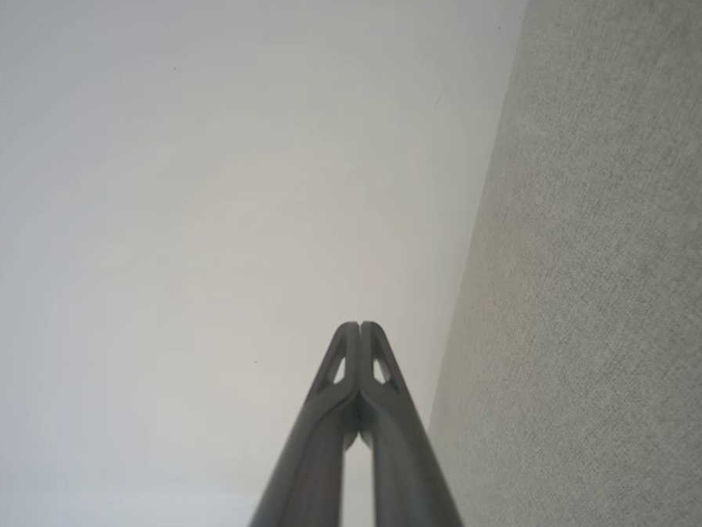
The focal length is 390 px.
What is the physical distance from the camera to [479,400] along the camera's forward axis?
359 mm

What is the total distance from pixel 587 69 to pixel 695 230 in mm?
112

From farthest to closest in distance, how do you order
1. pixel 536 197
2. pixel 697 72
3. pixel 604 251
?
pixel 536 197, pixel 604 251, pixel 697 72

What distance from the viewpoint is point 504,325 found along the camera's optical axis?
0.992 feet

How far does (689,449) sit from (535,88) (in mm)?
225

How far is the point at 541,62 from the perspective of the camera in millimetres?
252

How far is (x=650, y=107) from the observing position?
0.510ft

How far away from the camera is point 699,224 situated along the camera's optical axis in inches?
5.26

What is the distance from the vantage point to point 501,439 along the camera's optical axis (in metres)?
0.306

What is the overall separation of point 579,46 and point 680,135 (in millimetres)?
98

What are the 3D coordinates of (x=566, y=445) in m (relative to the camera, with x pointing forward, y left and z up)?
(0.216, -0.124, -0.105)

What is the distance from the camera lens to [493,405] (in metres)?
0.324

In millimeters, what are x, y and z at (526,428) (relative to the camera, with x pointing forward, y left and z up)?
(263, -122, -115)

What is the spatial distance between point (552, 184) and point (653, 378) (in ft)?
0.406

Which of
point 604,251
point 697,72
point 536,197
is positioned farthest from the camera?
point 536,197

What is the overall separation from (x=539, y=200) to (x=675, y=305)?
0.121 metres

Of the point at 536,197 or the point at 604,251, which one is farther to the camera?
the point at 536,197

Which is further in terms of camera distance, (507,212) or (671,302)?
(507,212)

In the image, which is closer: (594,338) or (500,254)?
(594,338)

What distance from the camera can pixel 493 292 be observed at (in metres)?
0.333

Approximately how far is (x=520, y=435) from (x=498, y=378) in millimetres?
51

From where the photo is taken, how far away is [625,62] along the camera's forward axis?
0.559ft

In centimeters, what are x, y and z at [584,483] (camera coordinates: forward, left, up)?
(19.9, -12.4, -11.7)
